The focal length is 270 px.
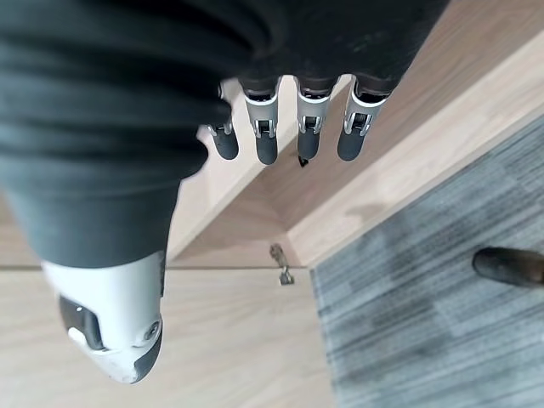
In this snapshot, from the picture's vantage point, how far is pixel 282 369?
1.648ft

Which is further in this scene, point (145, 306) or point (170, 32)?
point (145, 306)

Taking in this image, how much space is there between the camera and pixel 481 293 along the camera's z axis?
1.700 feet

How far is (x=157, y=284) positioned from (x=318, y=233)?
60.1cm

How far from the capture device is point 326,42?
6.0 centimetres

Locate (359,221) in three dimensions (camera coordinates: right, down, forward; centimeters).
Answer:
(22.7, 1.0, 60.2)

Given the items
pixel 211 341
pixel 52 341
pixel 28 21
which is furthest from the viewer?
pixel 211 341

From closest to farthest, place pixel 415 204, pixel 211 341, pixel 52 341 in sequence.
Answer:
pixel 52 341 < pixel 211 341 < pixel 415 204

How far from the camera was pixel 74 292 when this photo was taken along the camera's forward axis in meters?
0.070

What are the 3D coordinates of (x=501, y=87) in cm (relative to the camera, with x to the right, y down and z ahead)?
(43.1, -22.9, 46.8)

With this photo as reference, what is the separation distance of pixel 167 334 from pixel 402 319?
1.665 ft

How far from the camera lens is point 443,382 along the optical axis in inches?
21.18

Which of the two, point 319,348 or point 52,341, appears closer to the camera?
point 52,341

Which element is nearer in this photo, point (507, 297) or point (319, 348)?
point (507, 297)

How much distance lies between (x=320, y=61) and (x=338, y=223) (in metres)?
0.593

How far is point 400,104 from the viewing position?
22.51 inches

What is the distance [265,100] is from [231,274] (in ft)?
1.251

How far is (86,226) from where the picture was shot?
56mm

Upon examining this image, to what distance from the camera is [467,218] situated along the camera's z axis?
0.545 m

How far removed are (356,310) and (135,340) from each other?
0.656 m

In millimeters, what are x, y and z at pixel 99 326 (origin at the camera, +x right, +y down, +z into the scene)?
(-49, 34, 81)

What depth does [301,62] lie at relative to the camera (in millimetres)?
67

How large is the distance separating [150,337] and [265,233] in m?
0.540
